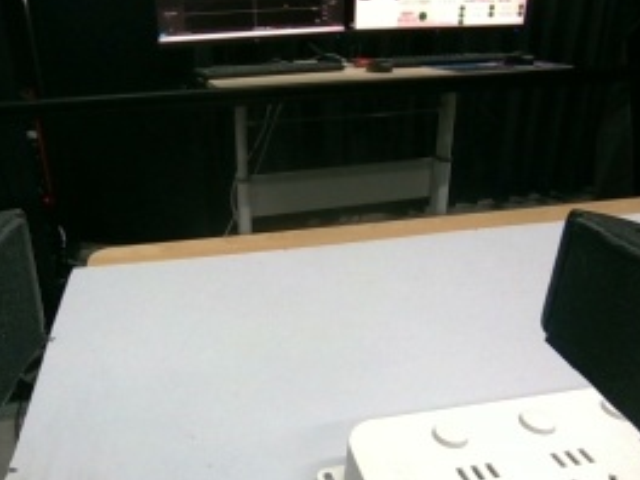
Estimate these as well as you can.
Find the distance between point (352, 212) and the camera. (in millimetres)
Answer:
Approx. 2398 millimetres
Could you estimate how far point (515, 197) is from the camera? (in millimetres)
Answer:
Approx. 2795 millimetres
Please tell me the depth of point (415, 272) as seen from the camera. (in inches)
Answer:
Approx. 19.0 inches
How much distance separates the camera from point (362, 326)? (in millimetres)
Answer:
Approx. 392 millimetres
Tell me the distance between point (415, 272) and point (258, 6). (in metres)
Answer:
Approx. 1.498 metres
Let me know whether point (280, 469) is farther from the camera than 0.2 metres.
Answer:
Yep
